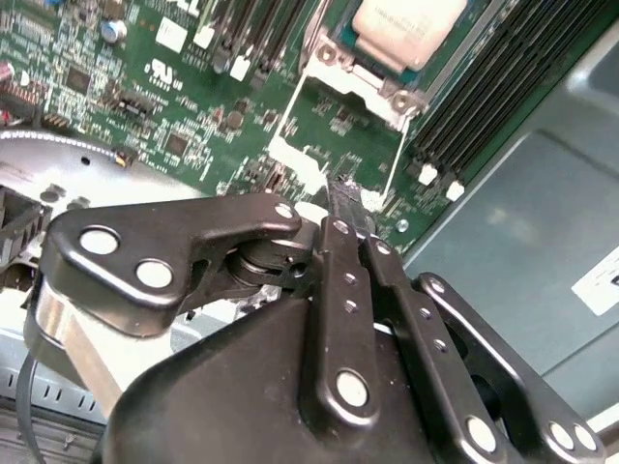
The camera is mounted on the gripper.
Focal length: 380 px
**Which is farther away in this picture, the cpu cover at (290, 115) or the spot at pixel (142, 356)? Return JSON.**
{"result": "cpu cover at (290, 115)"}

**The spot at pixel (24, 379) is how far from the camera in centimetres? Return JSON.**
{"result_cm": 17}

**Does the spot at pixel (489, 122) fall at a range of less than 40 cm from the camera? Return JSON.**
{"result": true}

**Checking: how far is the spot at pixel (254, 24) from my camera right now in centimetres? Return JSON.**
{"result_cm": 18}

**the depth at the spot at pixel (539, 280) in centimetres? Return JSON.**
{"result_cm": 16}

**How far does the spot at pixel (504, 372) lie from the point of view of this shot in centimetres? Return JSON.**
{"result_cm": 10}

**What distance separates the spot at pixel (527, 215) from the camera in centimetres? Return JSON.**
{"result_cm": 19}

